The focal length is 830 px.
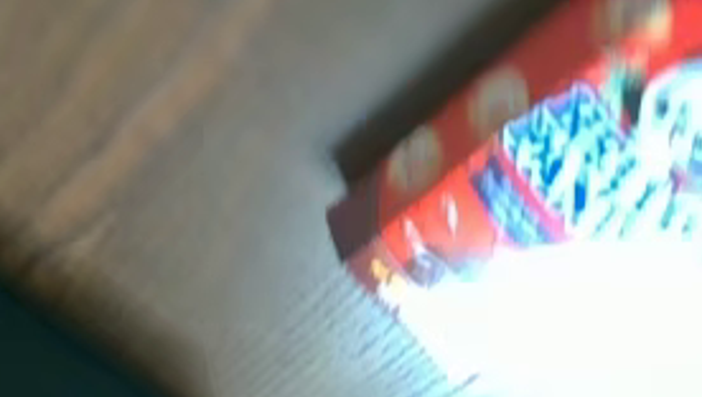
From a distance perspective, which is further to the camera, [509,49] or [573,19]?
[509,49]

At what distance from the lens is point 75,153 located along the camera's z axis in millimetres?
310

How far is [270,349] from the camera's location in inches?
13.32

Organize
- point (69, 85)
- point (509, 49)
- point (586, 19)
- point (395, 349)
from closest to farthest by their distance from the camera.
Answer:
point (586, 19), point (509, 49), point (69, 85), point (395, 349)

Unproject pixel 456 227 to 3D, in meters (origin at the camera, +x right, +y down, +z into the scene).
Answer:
(0.030, 0.009, 0.255)

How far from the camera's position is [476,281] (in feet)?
0.859

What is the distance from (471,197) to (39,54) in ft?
0.538

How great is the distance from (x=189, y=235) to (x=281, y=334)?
5.5 centimetres

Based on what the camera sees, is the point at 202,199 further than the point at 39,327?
No

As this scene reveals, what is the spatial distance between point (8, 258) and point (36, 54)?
0.097 meters

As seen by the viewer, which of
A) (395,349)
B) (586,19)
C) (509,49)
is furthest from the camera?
(395,349)

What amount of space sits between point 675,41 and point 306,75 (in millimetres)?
112

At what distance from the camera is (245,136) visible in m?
0.296

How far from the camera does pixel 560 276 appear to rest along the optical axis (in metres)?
0.257

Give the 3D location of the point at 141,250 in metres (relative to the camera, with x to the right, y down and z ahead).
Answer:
(-0.085, 0.021, 0.326)

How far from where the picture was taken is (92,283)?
0.337 m

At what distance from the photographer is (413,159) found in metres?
0.263

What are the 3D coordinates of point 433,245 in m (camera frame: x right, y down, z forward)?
(0.024, 0.014, 0.259)

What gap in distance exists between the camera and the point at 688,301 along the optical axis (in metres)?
0.301

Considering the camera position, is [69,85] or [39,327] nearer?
[69,85]

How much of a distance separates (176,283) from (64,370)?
2.43 inches

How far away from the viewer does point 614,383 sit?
32.0cm
